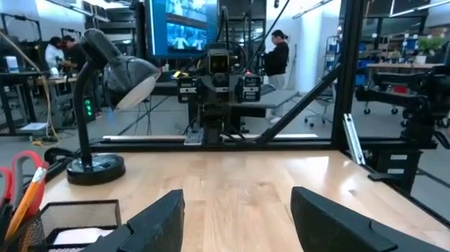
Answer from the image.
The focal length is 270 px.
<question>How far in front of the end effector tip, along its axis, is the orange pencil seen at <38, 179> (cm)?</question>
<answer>13.8 cm</answer>
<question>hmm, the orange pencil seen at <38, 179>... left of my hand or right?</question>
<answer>left</answer>
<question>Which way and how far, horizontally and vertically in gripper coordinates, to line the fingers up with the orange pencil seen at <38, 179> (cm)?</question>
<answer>left: 18.1 cm, down: 6.0 cm</answer>
